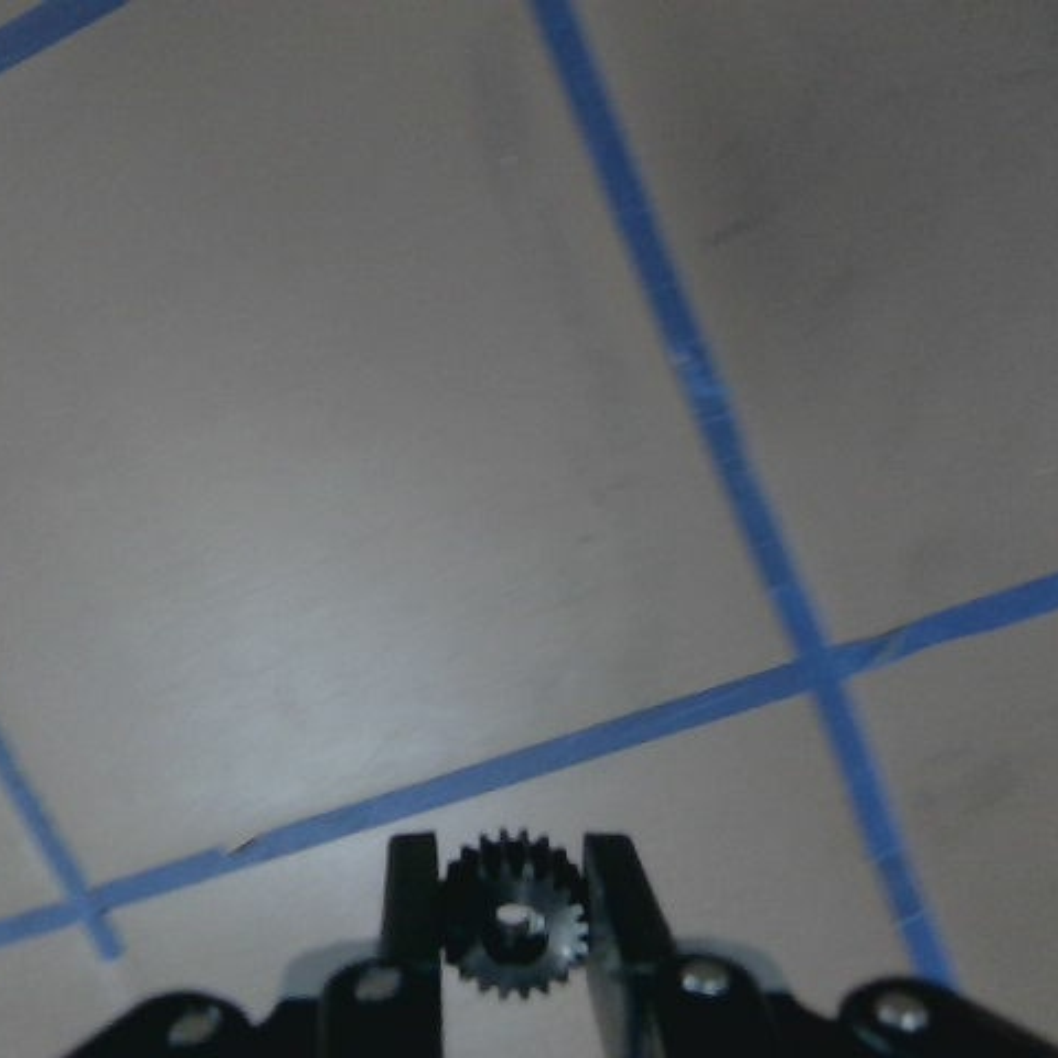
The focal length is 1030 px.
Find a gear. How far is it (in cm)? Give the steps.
Location: (514, 893)
Edge pixels: (513, 838), (518, 992)
Size in the image = √((518 − 513)² + (992 − 838)²) = 154 px
Actual size ≈ 2.2 cm
Depth = focal length × actual size / size in the image = 1030 × 2.2 / 154 = 14.7 cm
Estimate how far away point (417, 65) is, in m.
0.26
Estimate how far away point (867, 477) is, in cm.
27.2
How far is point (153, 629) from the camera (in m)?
0.31
